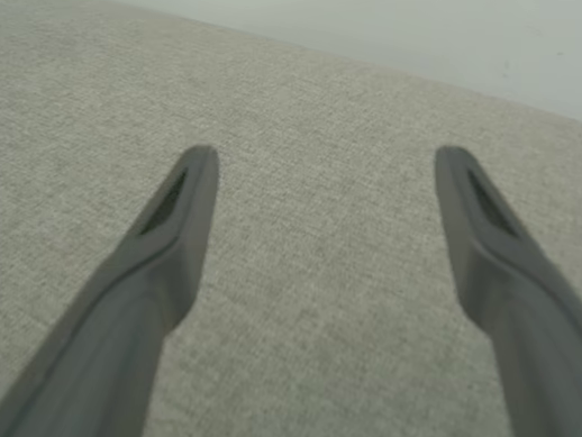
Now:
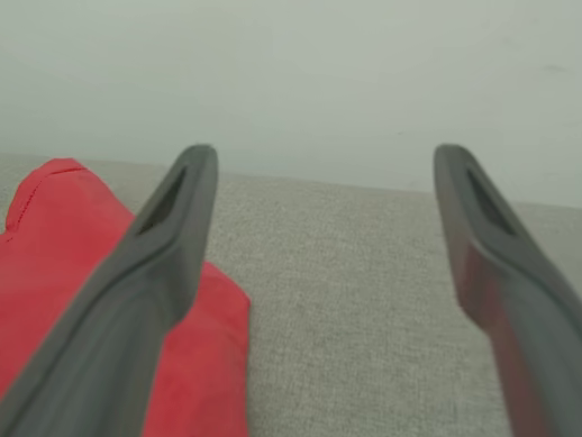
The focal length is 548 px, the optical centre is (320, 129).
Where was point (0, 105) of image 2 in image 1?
out of view
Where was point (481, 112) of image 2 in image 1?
out of view
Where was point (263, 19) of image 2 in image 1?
out of view
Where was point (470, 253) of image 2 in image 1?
on the gripper
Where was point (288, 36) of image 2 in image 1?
out of view
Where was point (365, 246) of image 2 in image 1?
out of view
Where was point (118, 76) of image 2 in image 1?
out of view
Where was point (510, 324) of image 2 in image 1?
on the gripper
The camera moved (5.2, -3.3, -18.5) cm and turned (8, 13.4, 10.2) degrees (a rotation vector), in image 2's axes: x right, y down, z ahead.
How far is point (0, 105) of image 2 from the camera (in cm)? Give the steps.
Same point in image 1: out of view, so can't triangulate
Estimated depth ≈ 75.9 cm
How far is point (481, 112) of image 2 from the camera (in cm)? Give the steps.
Same point in image 1: out of view, so can't triangulate
Estimated depth ≈ 63.3 cm
